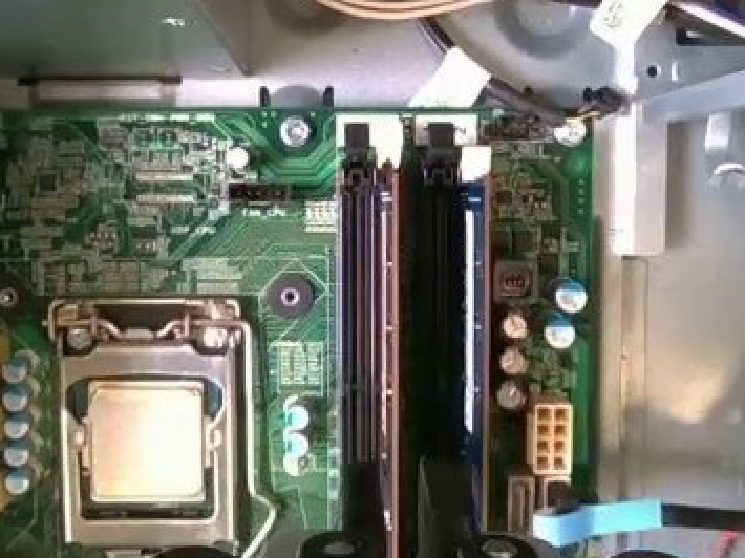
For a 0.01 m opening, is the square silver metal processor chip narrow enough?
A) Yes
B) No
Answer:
B
